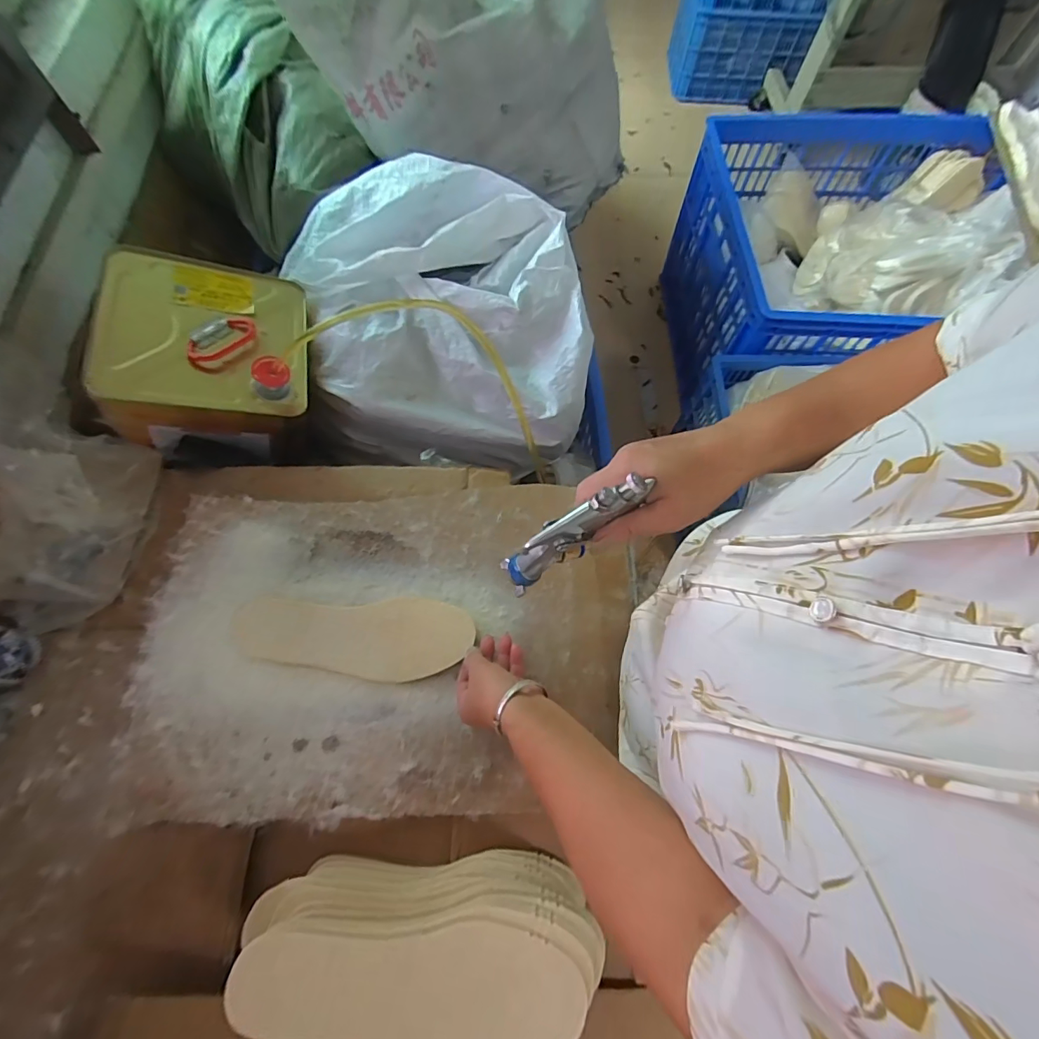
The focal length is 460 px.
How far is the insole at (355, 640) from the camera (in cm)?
53.2
